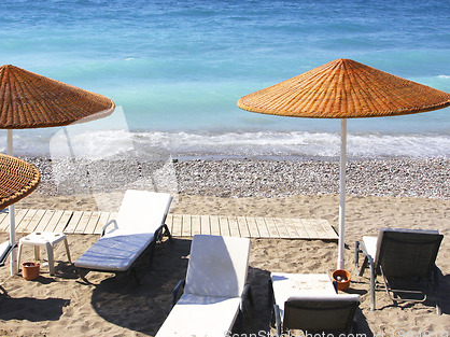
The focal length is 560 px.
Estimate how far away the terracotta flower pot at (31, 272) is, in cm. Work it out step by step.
Endpoints: (20, 269), (39, 269)
True size ≈ 20.9 cm
Apparent size = 39 − 20 = 19 px
Distance = focal length × true size ÷ apparent size = 560 × 20.9 ÷ 19 = 616.0 cm
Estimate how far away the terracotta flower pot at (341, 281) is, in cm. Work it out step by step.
Endpoints: (341, 269), (341, 290)
True size ≈ 23.3 cm
Apparent size = 290 − 269 = 21 px
Distance = focal length × true size ÷ apparent size = 560 × 23.3 ÷ 21 = 621.3 cm
